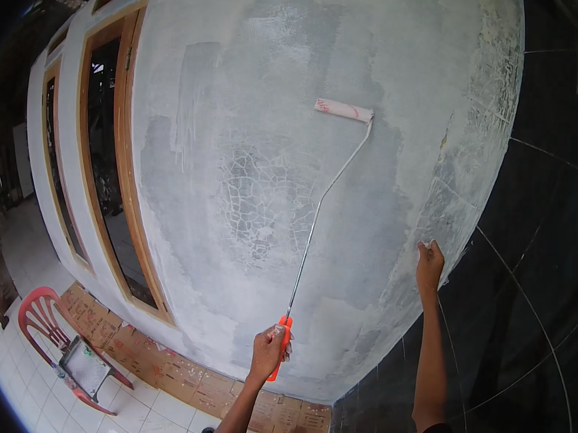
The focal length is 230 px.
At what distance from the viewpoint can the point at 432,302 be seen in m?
0.38

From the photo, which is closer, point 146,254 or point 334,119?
point 334,119

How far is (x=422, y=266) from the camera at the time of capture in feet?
1.33

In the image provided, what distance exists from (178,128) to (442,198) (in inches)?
27.09

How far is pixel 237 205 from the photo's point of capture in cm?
59.3

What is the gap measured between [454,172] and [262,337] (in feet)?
1.79

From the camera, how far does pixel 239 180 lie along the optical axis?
1.830 ft

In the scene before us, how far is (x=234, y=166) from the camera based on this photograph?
1.779 feet

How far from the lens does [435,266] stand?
394 millimetres

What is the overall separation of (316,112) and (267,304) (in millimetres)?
630

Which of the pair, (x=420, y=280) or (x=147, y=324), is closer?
(x=420, y=280)

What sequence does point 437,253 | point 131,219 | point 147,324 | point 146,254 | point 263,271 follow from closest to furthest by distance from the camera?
point 437,253, point 263,271, point 131,219, point 146,254, point 147,324

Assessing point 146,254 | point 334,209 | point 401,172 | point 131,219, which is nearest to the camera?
point 401,172

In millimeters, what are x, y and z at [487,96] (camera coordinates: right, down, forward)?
(432, -275, 309)

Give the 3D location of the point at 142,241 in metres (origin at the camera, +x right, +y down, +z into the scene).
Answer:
(-0.611, 0.100, 0.804)

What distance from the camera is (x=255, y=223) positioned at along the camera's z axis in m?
0.61

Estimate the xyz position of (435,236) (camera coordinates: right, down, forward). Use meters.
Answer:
(0.376, 0.050, 0.500)

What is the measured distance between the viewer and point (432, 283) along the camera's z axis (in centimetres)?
39.4

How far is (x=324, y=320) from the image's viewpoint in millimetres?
737

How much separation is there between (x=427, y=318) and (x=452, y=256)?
9.40 inches

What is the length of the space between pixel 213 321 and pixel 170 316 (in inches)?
13.65

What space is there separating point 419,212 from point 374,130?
22.6 centimetres

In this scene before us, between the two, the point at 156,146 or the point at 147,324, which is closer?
the point at 156,146
